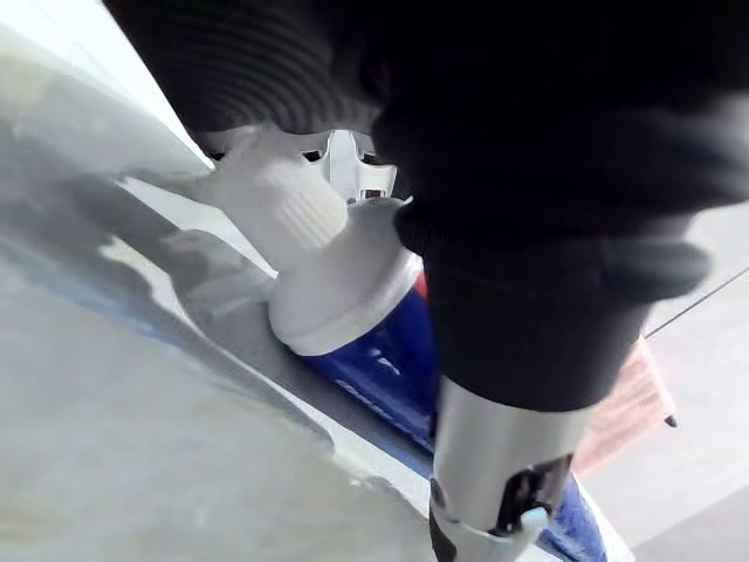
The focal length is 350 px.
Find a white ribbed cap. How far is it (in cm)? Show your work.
Position in the image: (282, 204)
Endpoints: (231, 150), (323, 246)
Apparent span = √((323 − 231)² + (246 − 150)²) = 133 px
Actual span ≈ 3.1 cm
Distance from the camera = focal length × actual span ÷ apparent span = 350 × 3.1 ÷ 133 = 8.2 cm
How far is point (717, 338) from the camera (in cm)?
69.3
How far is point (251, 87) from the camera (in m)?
0.062
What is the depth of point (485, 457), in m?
0.066
